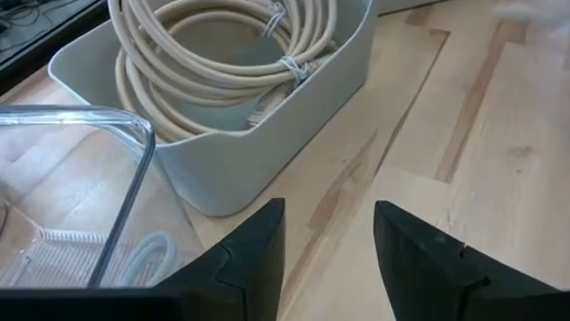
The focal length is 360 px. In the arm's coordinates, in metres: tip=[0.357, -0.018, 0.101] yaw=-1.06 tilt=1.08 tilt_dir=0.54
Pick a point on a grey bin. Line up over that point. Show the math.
Grey bin: pixel (271, 117)
Spot straight below the gripper: (328, 316)
Offset right in the image ~ -0.027 m
Offset up in the image ~ 0.086 m
Image right, in the arm's axes = (cos(yaw), sin(yaw)) = (cos(-1.06), sin(-1.06)) = (0.489, -0.872)
Image up, in the arm's axes = (-sin(yaw), cos(yaw)) = (0.872, 0.489)
Move = offset right * image right + offset up * image up = -0.027 * (0.489, -0.872) + 0.086 * (0.872, 0.489) = (0.062, 0.066) m
New position = tip + move = (0.357, -0.018) + (0.062, 0.066) = (0.419, 0.048) m
Distance to move = sqrt(0.062**2 + 0.066**2) = 0.091 m
Lined up to begin with (within 0.02 m)? 0.091 >= 0.02, so no
